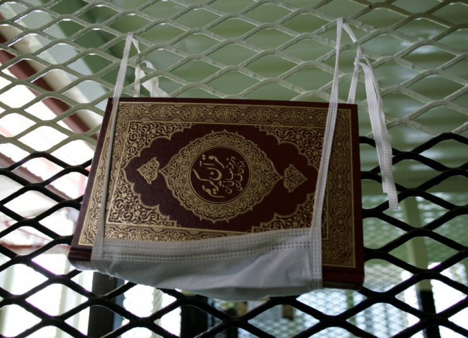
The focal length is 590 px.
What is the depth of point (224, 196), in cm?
47.0
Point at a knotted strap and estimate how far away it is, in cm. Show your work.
Location: (112, 130)
Endpoints: (93, 263), (133, 34)
Apparent span = √((133 - 93)² + (263 - 34)²) = 232 px
Actual span ≈ 20.4 cm
Distance from the camera = focal length · actual span / apparent span = 590 · 20.4 / 232 = 51.9 cm
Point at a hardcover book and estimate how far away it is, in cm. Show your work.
Location: (226, 177)
Endpoints: (91, 169), (358, 182)
Apparent span = √((358 - 91)² + (182 - 169)²) = 267 px
Actual span ≈ 21.7 cm
Distance from the camera = focal length · actual span / apparent span = 590 · 21.7 / 267 = 48.0 cm
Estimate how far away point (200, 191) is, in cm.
47.4
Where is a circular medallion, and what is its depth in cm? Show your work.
Location: (219, 174)
Endpoints: (190, 182), (249, 167)
Apparent span = √((249 - 190)² + (182 - 167)²) = 61 px
Actual span ≈ 4.9 cm
Distance from the camera = focal length · actual span / apparent span = 590 · 4.9 / 61 = 47.4 cm
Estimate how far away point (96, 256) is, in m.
0.459
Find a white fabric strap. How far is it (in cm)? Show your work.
Location: (325, 163)
Endpoints: (312, 275), (341, 18)
Apparent span = √((341 - 312)² + (275 - 18)²) = 259 px
Actual span ≈ 20.3 cm
Distance from the camera = focal length · actual span / apparent span = 590 · 20.3 / 259 = 46.2 cm
